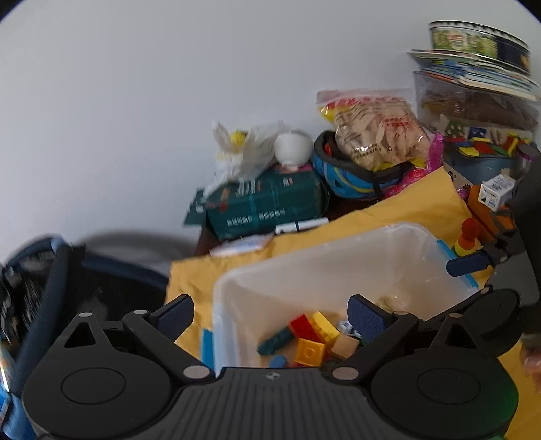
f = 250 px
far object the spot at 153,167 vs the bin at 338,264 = The spot at 153,167.
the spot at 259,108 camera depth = 574 millimetres.
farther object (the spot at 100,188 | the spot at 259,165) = The spot at 100,188.
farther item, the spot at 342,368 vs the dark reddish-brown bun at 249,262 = Not in the image.
